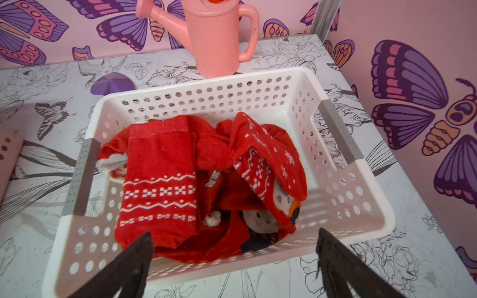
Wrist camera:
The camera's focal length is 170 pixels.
- Where's the white basket at pixel (280, 96) relative to the claw, left or right?
= right
- To line the tool tip up with the white basket at pixel (280, 96), do you move up or down in the image?
= up
- what depth is the white basket at pixel (280, 96) at
Give it in inches. No need to be exact. Just the number.
= 11
